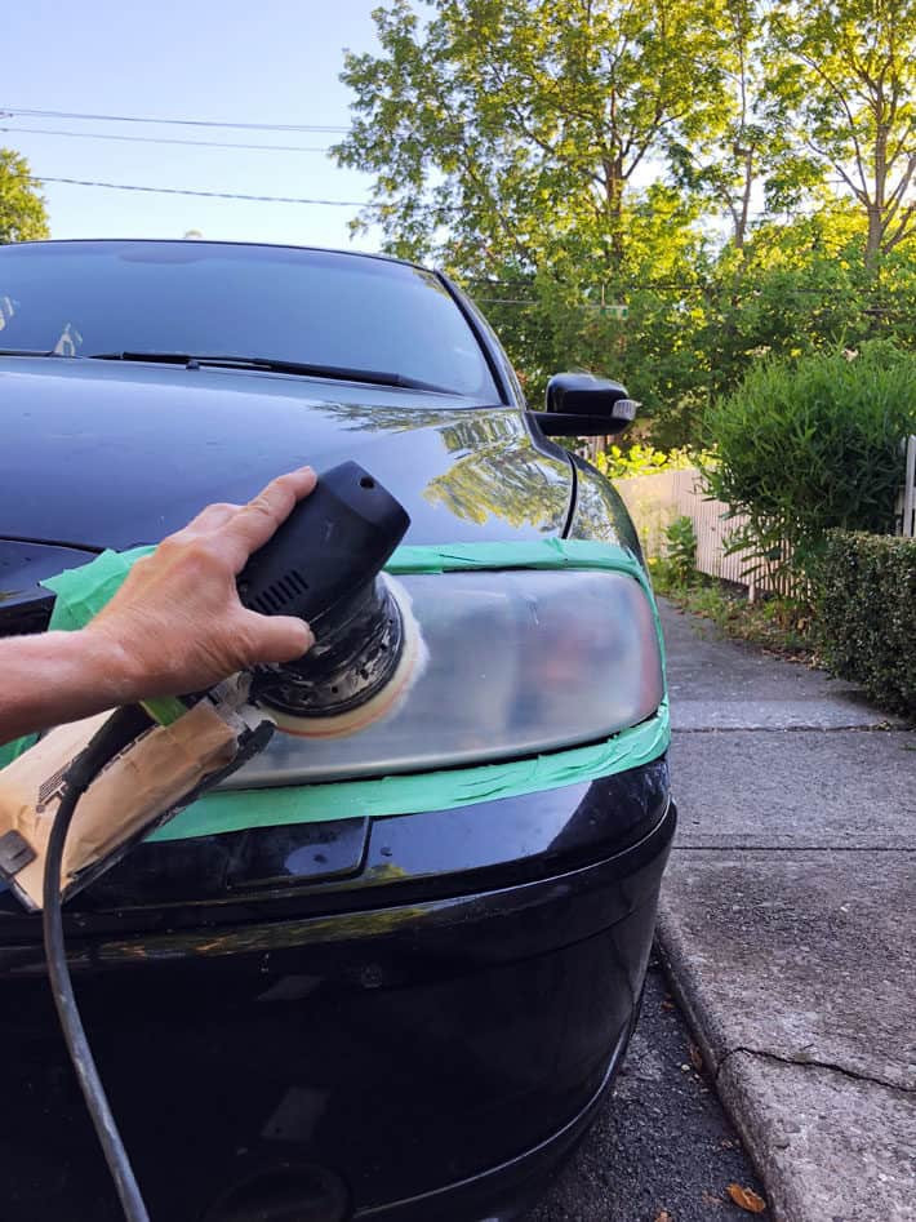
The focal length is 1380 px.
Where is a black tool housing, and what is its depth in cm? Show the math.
Pixel: (332, 594)
Edge pixels: (319, 715), (345, 462)
Size in pixels = √((345 - 319)² + (715 - 462)²) = 254 px
Physical size ≈ 19.1 cm
Distance = focal length · physical size / size in pixels = 1380 · 19.1 / 254 = 103.8 cm
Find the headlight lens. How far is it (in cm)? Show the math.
Pixel: (496, 678)
Edge pixels: (229, 786), (650, 616)
Size in pixels = √((650 - 229)² + (786 - 616)²) = 454 px
Physical size ≈ 41.8 cm
Distance = focal length · physical size / size in pixels = 1380 · 41.8 / 454 = 127.1 cm
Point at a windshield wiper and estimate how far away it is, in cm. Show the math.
Pixel: (279, 368)
Edge pixels: (88, 358), (452, 391)
Size in pixels = √((452 - 88)² + (391 - 358)²) = 365 px
Physical size ≈ 50.6 cm
Distance = focal length · physical size / size in pixels = 1380 · 50.6 / 365 = 191.3 cm
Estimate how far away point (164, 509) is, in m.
1.262
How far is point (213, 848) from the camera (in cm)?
113.3
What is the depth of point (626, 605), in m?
1.362
